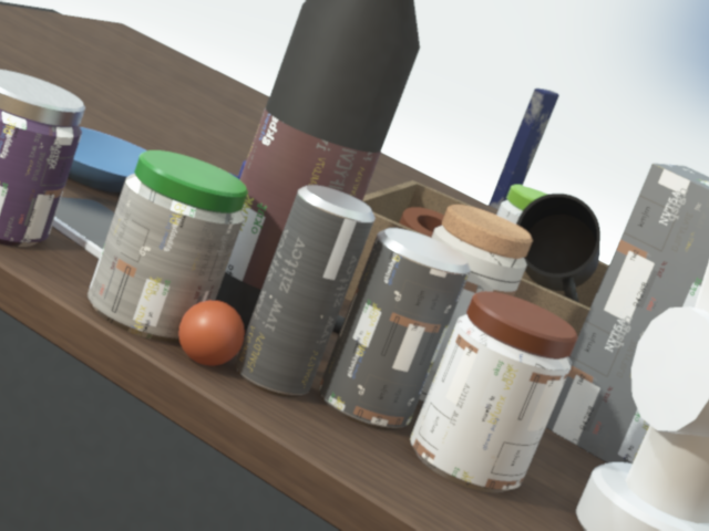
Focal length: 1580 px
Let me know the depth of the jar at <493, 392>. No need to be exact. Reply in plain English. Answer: Close to 0.98m.
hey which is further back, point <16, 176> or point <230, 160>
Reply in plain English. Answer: The farther one is point <230, 160>.
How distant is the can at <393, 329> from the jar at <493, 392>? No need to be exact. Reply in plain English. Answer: The distance is about 0.08m.
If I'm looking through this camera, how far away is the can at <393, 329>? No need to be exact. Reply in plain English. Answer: 1.02m from the camera.
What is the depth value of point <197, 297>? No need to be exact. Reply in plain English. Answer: Point <197, 297> sits about 1.05m away.
